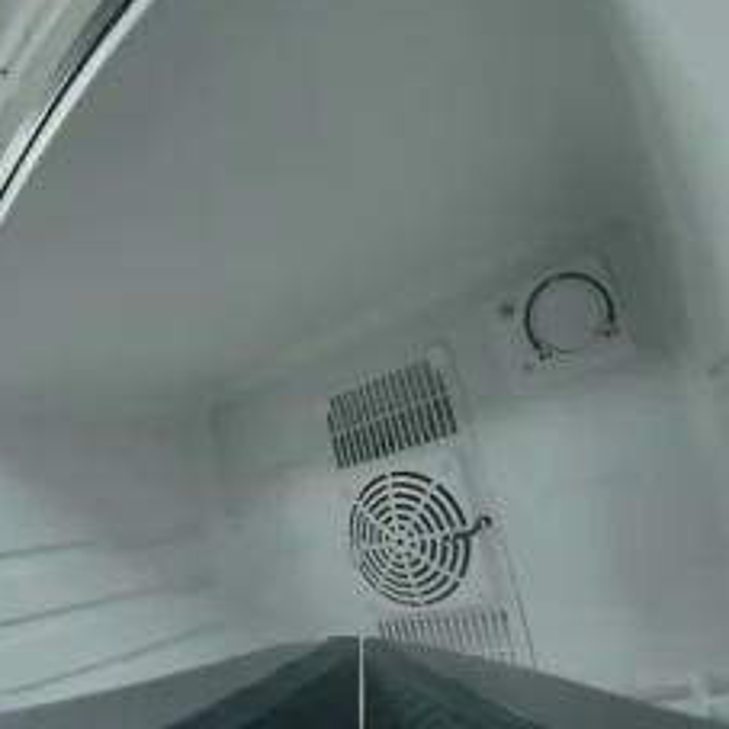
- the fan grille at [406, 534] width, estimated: 3.2 inches.
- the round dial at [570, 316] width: 1.8 inches.
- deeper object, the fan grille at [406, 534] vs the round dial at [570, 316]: The fan grille.
